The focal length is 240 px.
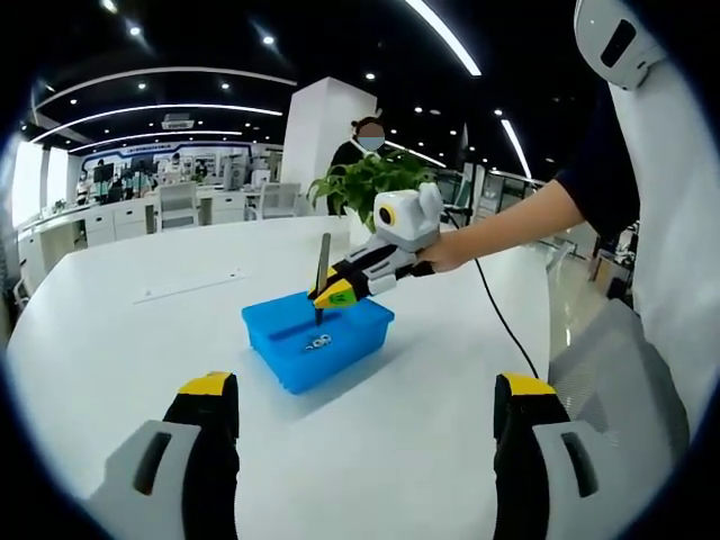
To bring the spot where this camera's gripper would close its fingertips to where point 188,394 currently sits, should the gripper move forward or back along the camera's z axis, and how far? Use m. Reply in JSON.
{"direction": "back", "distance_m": 0.052}

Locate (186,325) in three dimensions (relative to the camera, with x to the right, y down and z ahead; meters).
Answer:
(-0.269, 0.082, 0.276)

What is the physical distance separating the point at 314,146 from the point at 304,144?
27.1cm

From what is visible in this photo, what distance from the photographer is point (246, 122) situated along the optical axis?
174.16 inches

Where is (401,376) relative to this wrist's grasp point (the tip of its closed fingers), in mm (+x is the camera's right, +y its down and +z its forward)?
(41, 70, 153)

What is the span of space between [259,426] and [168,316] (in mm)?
255

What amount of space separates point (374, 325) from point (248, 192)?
8.617 feet

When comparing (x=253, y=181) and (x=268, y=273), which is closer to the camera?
(x=268, y=273)

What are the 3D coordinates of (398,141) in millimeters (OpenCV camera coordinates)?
(758, -2904, 4729)

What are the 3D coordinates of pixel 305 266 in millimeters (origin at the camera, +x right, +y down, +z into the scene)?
(-144, -12, 566)

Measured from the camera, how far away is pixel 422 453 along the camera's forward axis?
0.166 meters

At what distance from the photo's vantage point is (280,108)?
3.971 m

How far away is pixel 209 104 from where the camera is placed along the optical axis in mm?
3190

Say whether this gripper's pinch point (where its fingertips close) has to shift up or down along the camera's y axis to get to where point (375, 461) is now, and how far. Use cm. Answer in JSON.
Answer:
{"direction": "down", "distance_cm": 10.7}

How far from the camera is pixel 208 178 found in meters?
4.424

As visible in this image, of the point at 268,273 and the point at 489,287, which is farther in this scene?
the point at 489,287

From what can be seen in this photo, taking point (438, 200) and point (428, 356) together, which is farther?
point (428, 356)

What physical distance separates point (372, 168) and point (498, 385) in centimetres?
72.6

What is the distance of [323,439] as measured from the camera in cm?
17.4

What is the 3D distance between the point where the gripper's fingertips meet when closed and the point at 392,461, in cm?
11.8

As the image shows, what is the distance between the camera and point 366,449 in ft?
0.554

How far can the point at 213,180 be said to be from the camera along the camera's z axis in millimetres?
4506

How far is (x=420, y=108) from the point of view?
3.521 metres

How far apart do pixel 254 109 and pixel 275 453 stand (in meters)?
5.659

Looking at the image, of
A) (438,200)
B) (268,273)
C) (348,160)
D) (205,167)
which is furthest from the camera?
(205,167)

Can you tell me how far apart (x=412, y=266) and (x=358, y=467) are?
0.225m

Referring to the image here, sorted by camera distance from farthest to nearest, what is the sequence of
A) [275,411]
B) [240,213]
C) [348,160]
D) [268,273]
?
[240,213], [348,160], [268,273], [275,411]
